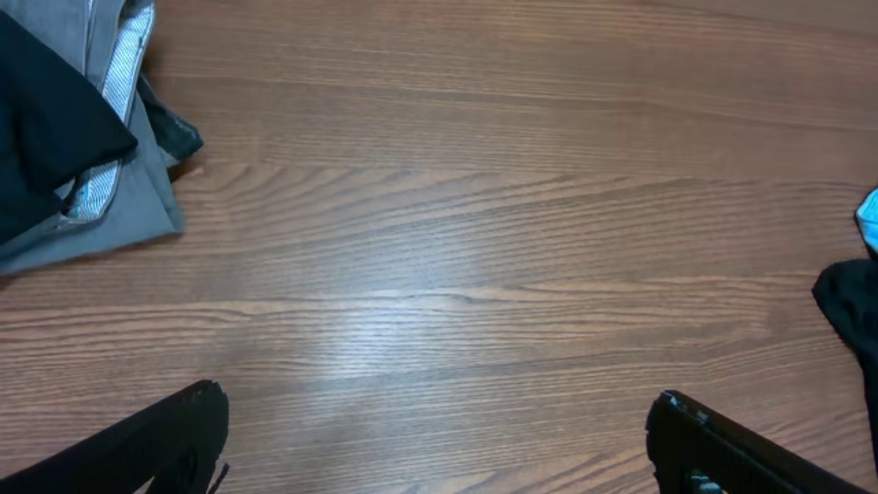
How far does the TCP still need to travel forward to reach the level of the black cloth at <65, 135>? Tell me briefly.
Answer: The axial distance from the jaws to the black cloth at <65, 135> is 8.7 in.
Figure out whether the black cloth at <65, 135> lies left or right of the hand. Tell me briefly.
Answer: To center on the black cloth at <65, 135>, the arm must translate left.
